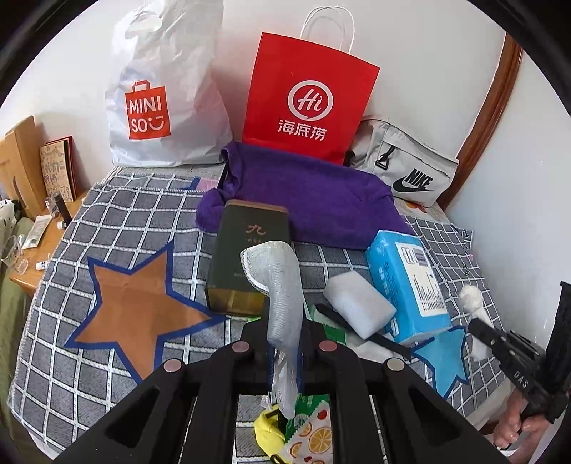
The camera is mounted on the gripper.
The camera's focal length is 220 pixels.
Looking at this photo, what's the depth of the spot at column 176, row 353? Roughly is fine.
Somewhere near 18 centimetres.

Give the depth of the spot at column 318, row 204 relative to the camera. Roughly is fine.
That's 38 centimetres.

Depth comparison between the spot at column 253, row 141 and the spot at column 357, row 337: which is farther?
The spot at column 253, row 141 sits farther back.

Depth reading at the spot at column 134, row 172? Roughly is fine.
It's 33 centimetres away.

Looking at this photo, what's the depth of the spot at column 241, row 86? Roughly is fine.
Roughly 39 centimetres from the viewpoint.

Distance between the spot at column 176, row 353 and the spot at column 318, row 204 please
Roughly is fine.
Around 32 centimetres, point to point.

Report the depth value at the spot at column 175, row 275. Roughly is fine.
About 24 centimetres.

